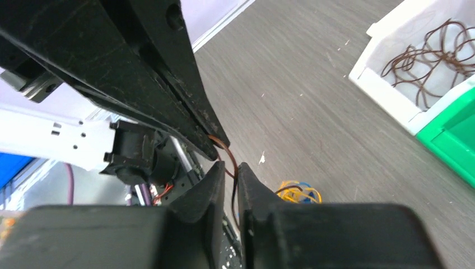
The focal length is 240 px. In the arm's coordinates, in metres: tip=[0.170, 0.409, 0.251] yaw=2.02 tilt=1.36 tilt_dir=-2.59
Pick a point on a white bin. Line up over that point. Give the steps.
White bin: at (418, 16)
Going straight down, the gripper lands at: (229, 166)
Gap right in the image ≈ 0.190 m
Gap up in the image ≈ 0.221 m
Image right, in the arm's axes = (cos(yaw), sin(yaw)) = (cos(2.02), sin(2.02)) = (-0.434, 0.901)
Image up, in the arm's axes = (-sin(yaw), cos(yaw)) = (-0.901, -0.434)
Move = gap right · image right + gap up · image up = 0.190 · (-0.434, 0.901) + 0.221 · (-0.901, -0.434) = (-0.282, 0.075) m
Goal = tip + move = (0.170, 0.409) + (-0.282, 0.075) = (-0.112, 0.484) m
Distance to move = √((-0.282)² + 0.075²) = 0.292 m
Lined up before the move (within 0.02 m)? 0.292 ≥ 0.02, so no
